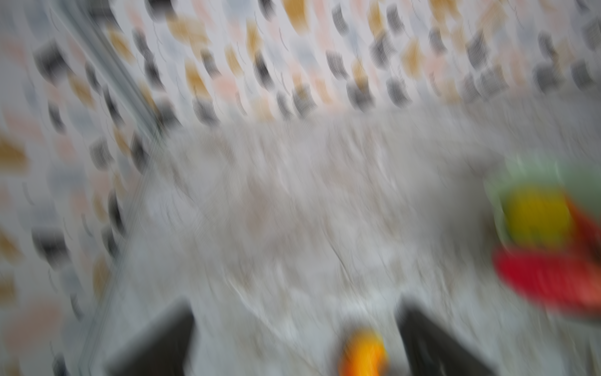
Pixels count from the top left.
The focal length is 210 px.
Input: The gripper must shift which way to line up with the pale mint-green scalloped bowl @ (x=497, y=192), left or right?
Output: To grasp the pale mint-green scalloped bowl @ (x=497, y=192), the jaws have to slide right.
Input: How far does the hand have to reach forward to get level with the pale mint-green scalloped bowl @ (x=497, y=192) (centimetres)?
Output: Measured along the approach axis, the fingertips are short of the pale mint-green scalloped bowl @ (x=497, y=192) by 23.4 centimetres.
